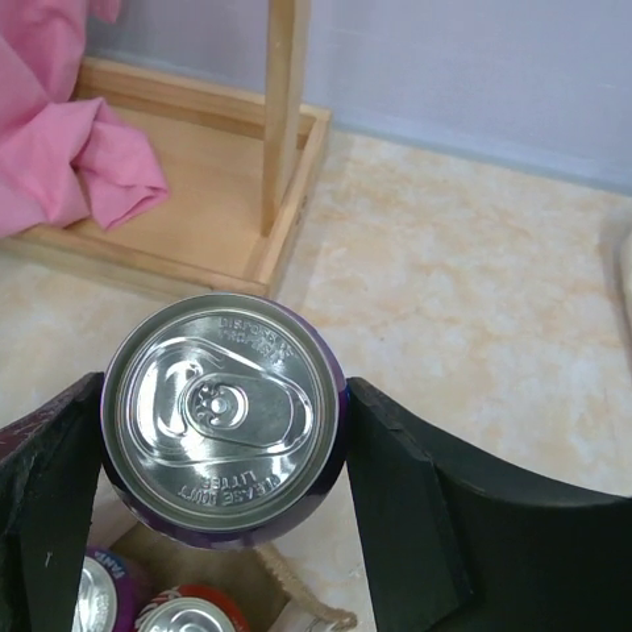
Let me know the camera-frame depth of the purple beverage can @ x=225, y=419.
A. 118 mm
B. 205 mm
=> A.
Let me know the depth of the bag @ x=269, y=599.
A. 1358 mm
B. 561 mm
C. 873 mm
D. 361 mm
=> D.
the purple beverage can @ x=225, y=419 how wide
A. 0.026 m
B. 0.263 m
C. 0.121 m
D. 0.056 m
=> D.
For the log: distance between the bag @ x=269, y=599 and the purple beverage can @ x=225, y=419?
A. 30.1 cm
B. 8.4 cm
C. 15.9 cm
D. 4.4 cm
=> A.
